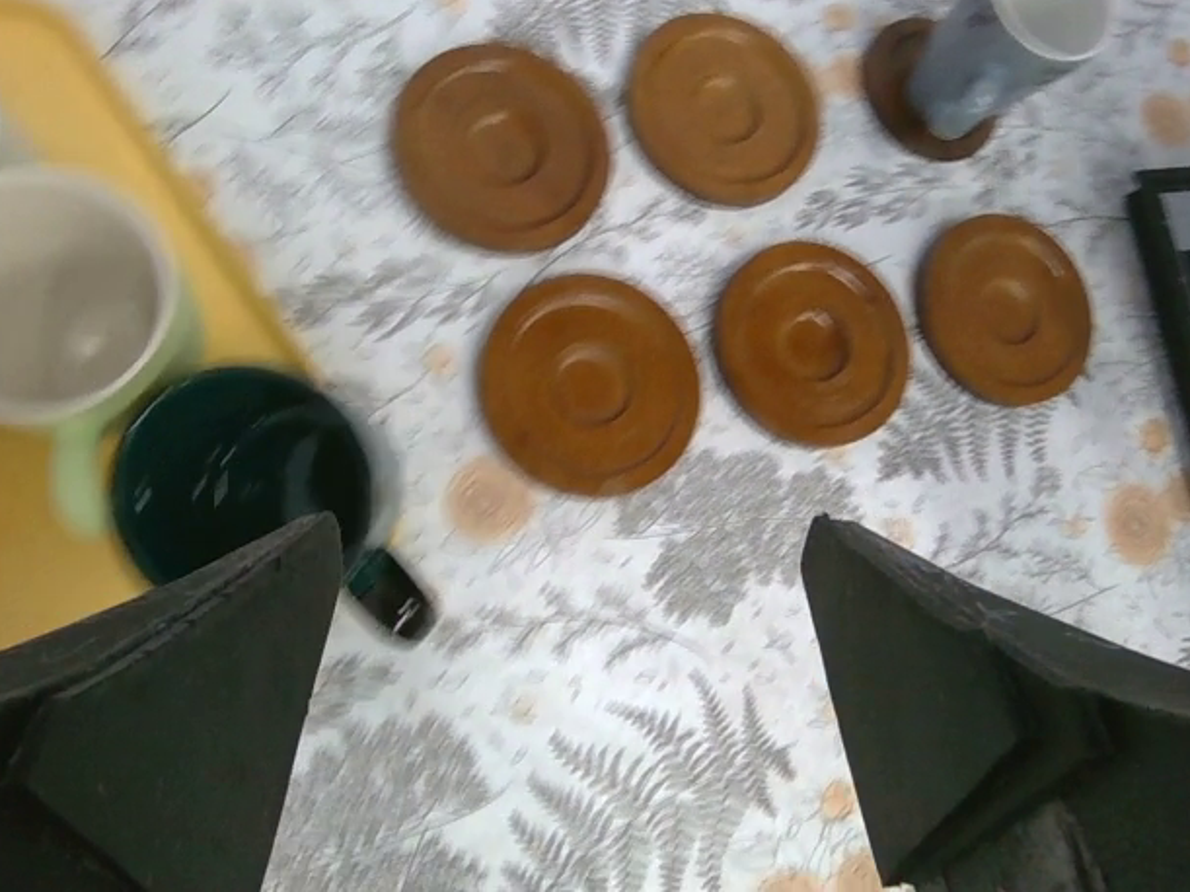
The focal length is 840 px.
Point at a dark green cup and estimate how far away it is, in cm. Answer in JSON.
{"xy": [248, 454], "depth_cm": 34.8}
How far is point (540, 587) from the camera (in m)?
0.386
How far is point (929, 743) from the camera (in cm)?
9.7
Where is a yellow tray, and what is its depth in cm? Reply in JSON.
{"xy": [12, 579], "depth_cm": 33.5}
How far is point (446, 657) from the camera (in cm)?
37.2
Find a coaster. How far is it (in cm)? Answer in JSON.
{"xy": [725, 102], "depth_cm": 44.8}
